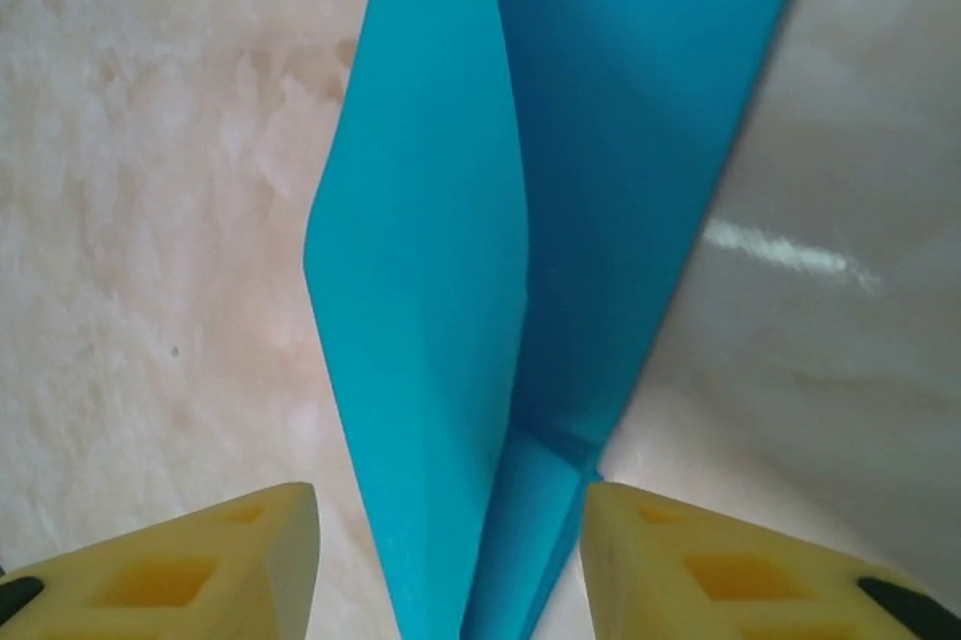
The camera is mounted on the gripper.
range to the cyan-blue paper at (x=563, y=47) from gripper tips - 86 mm
